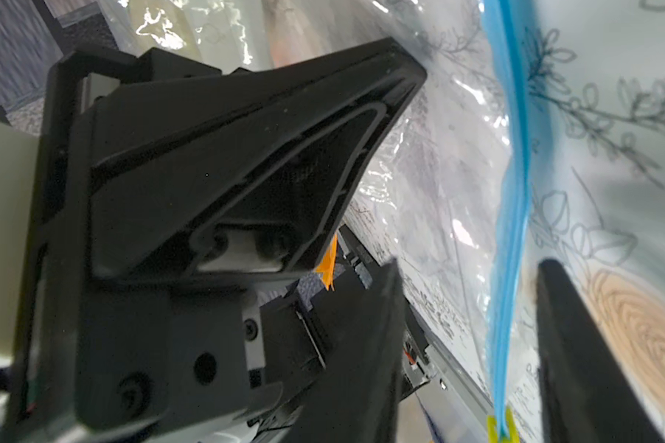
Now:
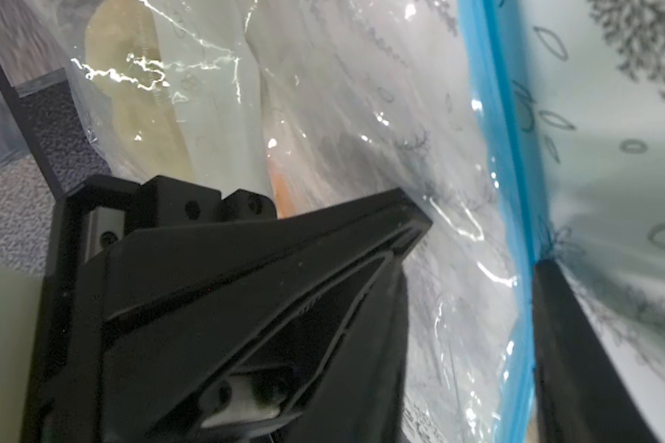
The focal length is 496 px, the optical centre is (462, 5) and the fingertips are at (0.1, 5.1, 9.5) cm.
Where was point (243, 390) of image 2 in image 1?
[243, 243]
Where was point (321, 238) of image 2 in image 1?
[307, 86]
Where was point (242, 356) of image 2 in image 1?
[230, 198]
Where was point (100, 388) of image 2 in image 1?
[89, 226]
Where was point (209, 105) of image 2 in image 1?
out of view
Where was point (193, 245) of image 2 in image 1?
[177, 96]
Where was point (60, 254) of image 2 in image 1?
[55, 116]
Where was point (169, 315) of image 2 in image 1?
[155, 160]
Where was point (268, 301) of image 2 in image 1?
[254, 146]
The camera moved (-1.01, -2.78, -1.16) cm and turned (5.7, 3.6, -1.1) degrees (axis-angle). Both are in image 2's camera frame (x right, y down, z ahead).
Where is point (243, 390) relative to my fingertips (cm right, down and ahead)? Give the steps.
Match in image 1: (243, 243)
Lens distortion: small, but non-square pixels can throw off triangulation
Depth by eye ~ 13.6 cm
Right of the camera ~ -6.0 cm
Down from the camera ~ 9.9 cm
Offset = (right, down, depth) - fingertips = (-6.0, 9.9, 13.6) - (0.1, 5.1, 9.5) = (-6.1, 4.8, 4.1) cm
Between the fingers? no
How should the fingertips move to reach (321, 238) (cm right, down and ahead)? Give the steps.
Match in image 1: (307, 86)
Lens distortion: small, but non-square pixels can throw off triangulation
Depth by eye ~ 13.0 cm
Right of the camera ~ -3.7 cm
Down from the camera ~ 5.7 cm
Offset = (right, down, depth) - fingertips = (-3.7, 5.7, 13.0) - (0.1, 5.1, 9.5) = (-3.8, 0.6, 3.5) cm
Between the fingers? no
